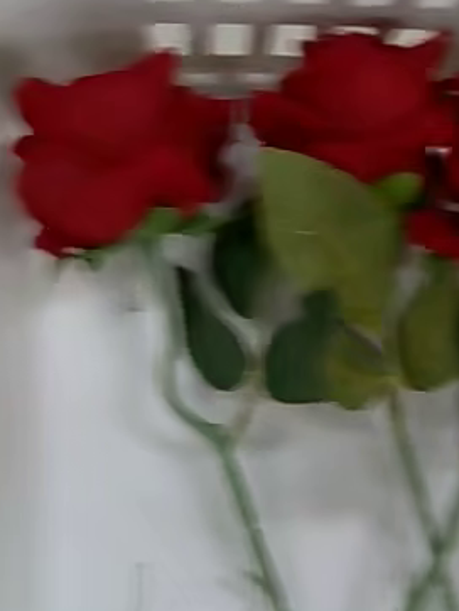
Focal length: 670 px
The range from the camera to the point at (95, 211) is 22.6 centimetres.
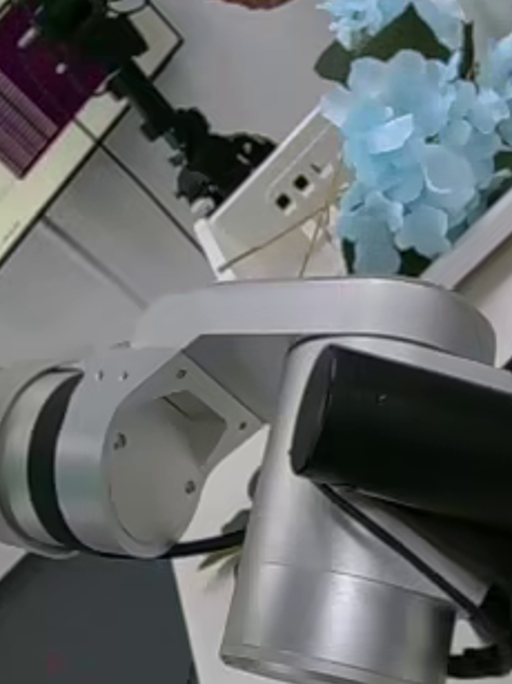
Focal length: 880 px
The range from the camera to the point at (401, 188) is 64.5 centimetres.
